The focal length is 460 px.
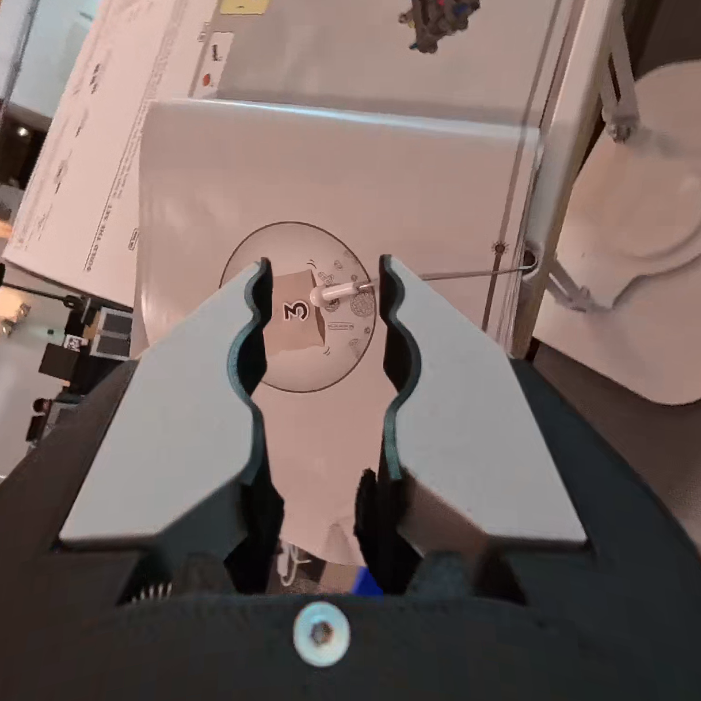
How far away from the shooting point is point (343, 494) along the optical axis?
0.24 m

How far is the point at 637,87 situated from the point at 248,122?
32.7 centimetres

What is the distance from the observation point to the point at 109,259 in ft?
0.88

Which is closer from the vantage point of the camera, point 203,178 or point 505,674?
point 505,674

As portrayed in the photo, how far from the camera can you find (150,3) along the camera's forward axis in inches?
11.46

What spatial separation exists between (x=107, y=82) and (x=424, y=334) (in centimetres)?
34.1

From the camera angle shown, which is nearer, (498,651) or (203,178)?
(498,651)

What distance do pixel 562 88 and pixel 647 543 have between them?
0.636ft

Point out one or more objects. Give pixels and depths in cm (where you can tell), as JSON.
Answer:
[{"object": "white stand", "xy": [658, 215], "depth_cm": 32.4}, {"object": "wire clip", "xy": [341, 292]}]

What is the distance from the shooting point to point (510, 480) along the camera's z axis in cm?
7.3

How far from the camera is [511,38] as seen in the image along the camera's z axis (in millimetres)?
210

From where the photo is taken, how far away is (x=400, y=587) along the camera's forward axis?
30.4 cm

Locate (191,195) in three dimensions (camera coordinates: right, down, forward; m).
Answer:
(-0.083, -0.081, 0.230)

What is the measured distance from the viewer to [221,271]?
0.768ft

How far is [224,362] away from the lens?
0.09m

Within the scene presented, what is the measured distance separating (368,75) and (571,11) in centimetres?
9.5

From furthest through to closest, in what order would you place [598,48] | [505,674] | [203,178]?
[203,178] > [598,48] > [505,674]

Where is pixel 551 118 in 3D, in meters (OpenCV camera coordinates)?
(0.089, -0.105, 0.205)
